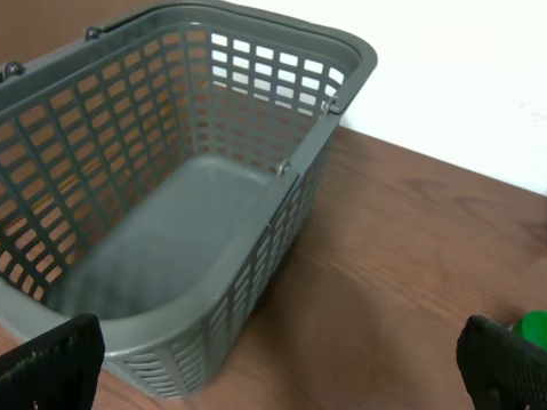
Looking at this frame, how far are the fingertips from the green lid, in inches? No need to be exact. Digits only.
17
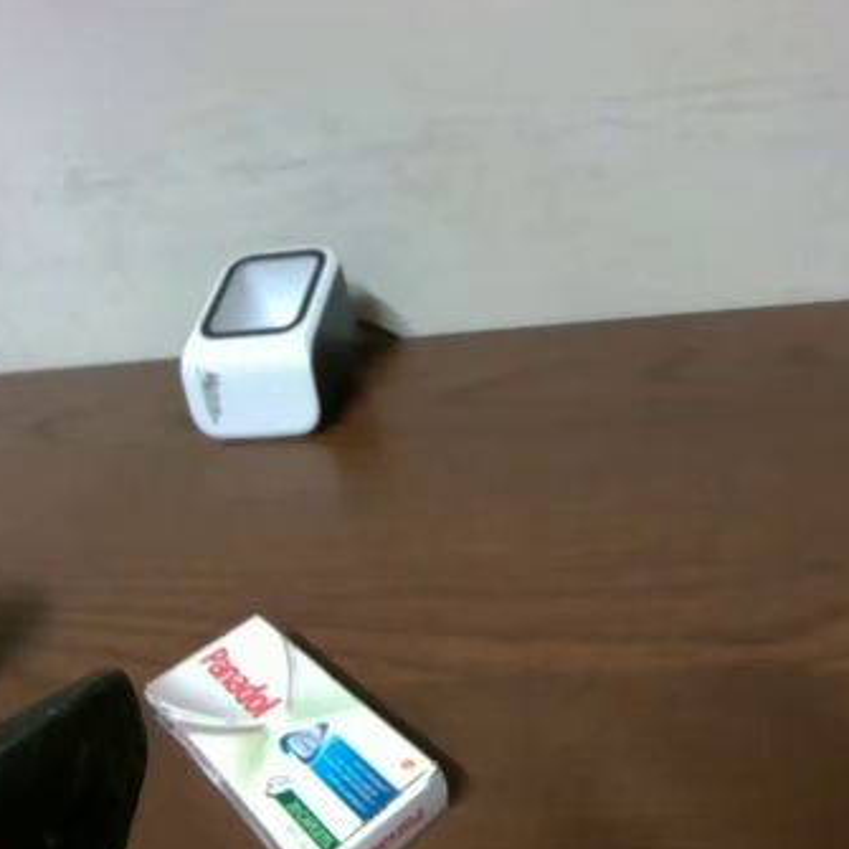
Looking at this frame, how far are the fingertips from the Panadol box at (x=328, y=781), in inches? No need to be exact. Digits only.
8
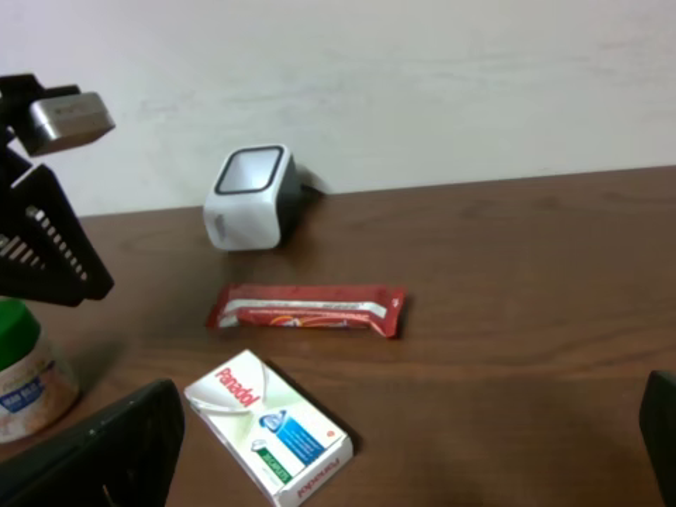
Looking at this frame, how far are the fingertips from the Panadol box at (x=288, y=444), in inches? No need to be exact. Digits only.
8
